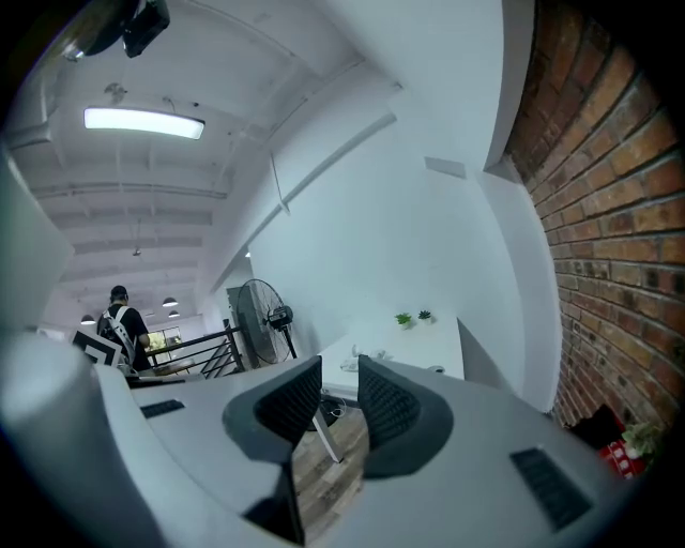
(1) how much further back is the spot at (255,185) compared to the spot at (387,332)
Tell me briefly.
Solution: Looks like 0.78 meters.
(2) the spot at (249,246) or the spot at (277,273) nearer to camera
Tell me briefly.
Solution: Closer: the spot at (277,273)
(3) Distance from camera: which is greater, the spot at (275,245) or the spot at (231,224)? Tell me briefly.
Solution: The spot at (231,224) is the more distant one.
(4) Where along the depth axis is the spot at (290,157), counting from the camera? Tell me briefly.
Solution: 1.32 meters from the camera.
